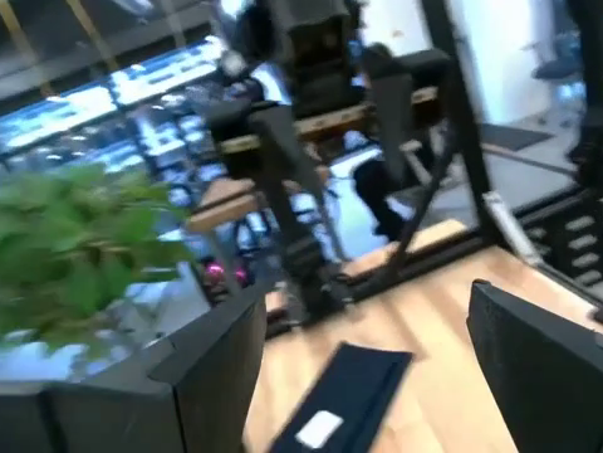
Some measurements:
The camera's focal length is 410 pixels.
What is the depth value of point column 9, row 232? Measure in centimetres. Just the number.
32.4
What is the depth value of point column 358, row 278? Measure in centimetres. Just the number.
82.7
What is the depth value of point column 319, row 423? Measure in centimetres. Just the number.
52.9
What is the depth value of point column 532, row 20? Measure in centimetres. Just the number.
391.6
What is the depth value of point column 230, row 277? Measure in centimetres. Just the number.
217.4
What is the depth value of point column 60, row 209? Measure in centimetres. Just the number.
34.1
